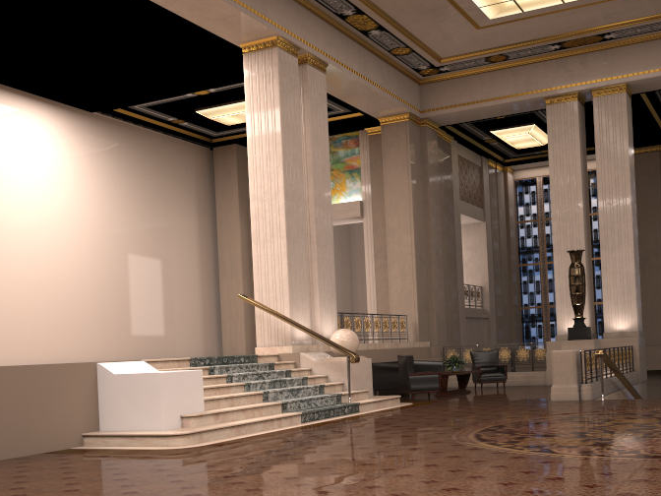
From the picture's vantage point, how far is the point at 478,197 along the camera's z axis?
2473 centimetres

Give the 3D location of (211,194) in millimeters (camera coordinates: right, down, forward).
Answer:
(-3069, -1364, 22911)

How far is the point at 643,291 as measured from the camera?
24512 mm

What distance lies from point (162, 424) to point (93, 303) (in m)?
9.43

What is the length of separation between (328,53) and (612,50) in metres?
6.41

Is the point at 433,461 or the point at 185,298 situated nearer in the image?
the point at 433,461

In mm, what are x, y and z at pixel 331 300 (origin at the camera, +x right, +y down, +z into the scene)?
(30, 983, 16111)

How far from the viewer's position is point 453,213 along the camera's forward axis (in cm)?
2252

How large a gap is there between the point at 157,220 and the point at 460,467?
15.3m

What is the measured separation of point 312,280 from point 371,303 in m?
5.61

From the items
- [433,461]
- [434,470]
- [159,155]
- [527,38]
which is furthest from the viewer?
[159,155]

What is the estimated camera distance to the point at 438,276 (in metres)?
20.7

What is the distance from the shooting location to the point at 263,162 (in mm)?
15216

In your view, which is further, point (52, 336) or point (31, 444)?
point (52, 336)

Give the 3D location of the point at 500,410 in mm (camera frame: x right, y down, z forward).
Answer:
(2421, 2314, 12124)

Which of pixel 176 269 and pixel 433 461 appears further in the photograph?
pixel 176 269

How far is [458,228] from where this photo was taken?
74.8 ft

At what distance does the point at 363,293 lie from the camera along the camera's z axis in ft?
96.6

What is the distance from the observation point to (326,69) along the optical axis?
55.1ft

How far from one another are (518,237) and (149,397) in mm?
19047

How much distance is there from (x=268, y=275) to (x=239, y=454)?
6843mm

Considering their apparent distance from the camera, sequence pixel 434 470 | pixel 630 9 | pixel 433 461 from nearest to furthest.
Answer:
pixel 434 470, pixel 433 461, pixel 630 9

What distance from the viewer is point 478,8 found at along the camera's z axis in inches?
666
